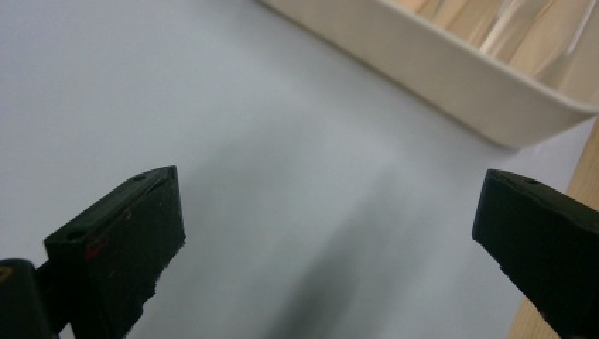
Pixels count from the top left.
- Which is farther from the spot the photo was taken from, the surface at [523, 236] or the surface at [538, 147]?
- The surface at [538, 147].
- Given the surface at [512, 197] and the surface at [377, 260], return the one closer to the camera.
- The surface at [512, 197].
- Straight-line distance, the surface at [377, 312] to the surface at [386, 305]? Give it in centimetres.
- 0.5 centimetres.
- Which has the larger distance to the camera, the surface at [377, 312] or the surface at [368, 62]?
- The surface at [368, 62].
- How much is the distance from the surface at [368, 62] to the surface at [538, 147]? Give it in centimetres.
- 11.4 centimetres.
